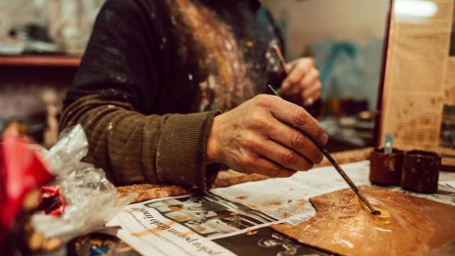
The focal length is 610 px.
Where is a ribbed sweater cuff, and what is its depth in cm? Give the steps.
Location: (186, 151)
Endpoints: (186, 185), (187, 114)
Size in pixels = √((187 − 186)² + (185 − 114)²) = 71 px
Physical size ≈ 8.0 cm
Distance = focal length × physical size / size in pixels = 610 × 8.0 / 71 = 68.7 cm
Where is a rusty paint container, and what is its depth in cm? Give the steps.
Location: (421, 171)
Endpoints: (417, 192), (423, 151)
Size in pixels = √((423 − 417)² + (192 − 151)²) = 41 px
Physical size ≈ 5.0 cm
Distance = focal length × physical size / size in pixels = 610 × 5.0 / 41 = 74.4 cm
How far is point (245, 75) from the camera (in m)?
0.956
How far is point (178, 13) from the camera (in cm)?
88.1
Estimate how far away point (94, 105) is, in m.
0.766
